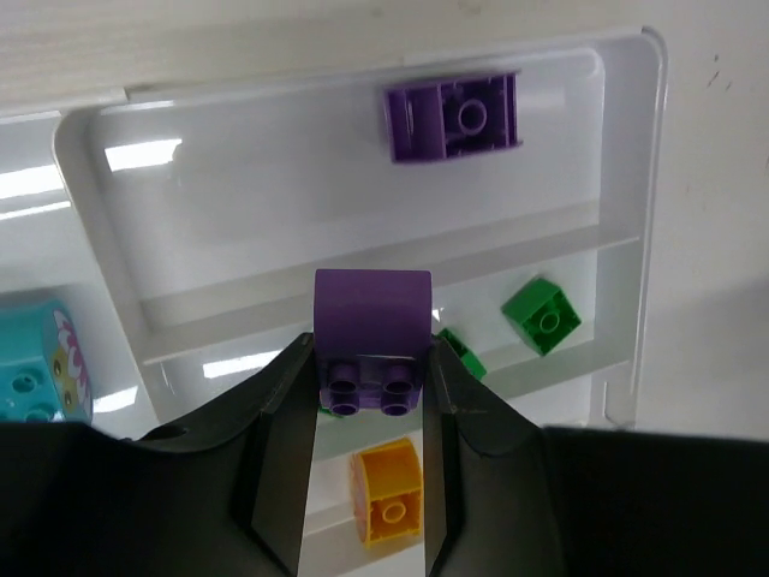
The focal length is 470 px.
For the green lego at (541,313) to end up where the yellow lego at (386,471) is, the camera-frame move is 8.9 cm left, 8.6 cm down and 1.4 cm back.
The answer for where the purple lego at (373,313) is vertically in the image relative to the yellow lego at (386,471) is up.
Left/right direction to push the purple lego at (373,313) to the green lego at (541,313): right.
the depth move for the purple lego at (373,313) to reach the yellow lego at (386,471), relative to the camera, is farther
